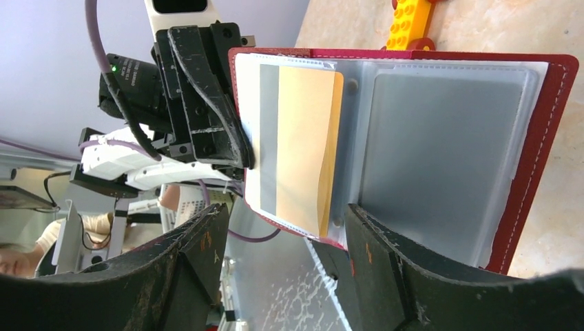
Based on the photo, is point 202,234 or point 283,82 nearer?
point 202,234

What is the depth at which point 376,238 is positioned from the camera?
0.317 ft

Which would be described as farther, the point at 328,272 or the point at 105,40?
the point at 105,40

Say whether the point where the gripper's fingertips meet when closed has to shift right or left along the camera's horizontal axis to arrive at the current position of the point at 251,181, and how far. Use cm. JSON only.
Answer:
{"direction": "left", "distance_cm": 2.1}

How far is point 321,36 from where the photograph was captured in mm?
551

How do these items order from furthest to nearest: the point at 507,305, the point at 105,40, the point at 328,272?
the point at 105,40
the point at 328,272
the point at 507,305

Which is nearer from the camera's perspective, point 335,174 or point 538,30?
point 335,174

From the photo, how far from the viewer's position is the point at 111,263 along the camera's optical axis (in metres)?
0.08

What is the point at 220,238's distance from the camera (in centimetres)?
13.2

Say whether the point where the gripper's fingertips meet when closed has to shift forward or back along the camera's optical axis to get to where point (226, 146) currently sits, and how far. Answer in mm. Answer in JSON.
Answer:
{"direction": "forward", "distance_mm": 55}

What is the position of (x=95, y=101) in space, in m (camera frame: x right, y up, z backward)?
(-0.436, 0.147, -0.653)

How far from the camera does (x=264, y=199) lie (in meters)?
0.18

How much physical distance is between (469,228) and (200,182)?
0.79m

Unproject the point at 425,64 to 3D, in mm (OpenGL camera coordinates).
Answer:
(49, 38, -108)

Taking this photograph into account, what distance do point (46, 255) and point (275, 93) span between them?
602 mm

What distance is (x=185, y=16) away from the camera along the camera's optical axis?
231 mm

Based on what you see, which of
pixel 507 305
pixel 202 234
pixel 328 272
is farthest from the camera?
pixel 328 272

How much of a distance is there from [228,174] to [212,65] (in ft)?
0.88

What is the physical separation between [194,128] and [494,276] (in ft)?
0.68

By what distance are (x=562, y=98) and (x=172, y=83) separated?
223 mm

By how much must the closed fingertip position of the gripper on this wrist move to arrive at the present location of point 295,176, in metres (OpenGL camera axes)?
(0.005, 0.016, -0.004)

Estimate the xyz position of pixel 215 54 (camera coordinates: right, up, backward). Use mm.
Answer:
(-57, 84, -222)

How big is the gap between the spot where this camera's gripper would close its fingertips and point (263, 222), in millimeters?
541

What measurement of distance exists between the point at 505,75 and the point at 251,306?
673 millimetres

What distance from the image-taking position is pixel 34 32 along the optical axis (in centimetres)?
55.8

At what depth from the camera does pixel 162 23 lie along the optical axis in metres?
0.23

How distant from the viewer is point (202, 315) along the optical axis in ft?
0.35
